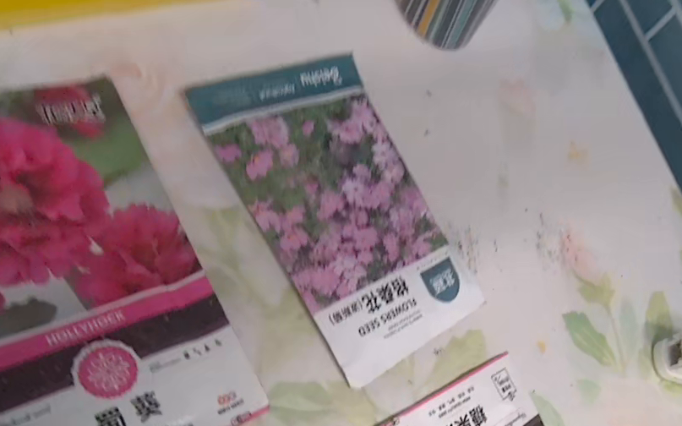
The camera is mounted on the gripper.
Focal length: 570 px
How far is the surface at (520, 94) from the surface at (498, 264)?
=> approximately 0.148 meters
What is the depth value of the surface at (51, 232)?
=> approximately 0.274 meters
Please compare the surface at (520, 94) and the surface at (498, 264) and say which is nearer to the camera.
=> the surface at (498, 264)
Which is more close to camera, the surface at (105, 193) or the surface at (492, 43)?
=> the surface at (105, 193)
Depth of the surface at (615, 9) from the viewer?
=> approximately 0.585 meters
For this image, determine the depth of the surface at (286, 269).
=> approximately 0.307 meters
What is the direct line distance between the surface at (615, 9) and the surface at (286, 269)?
=> approximately 0.469 meters
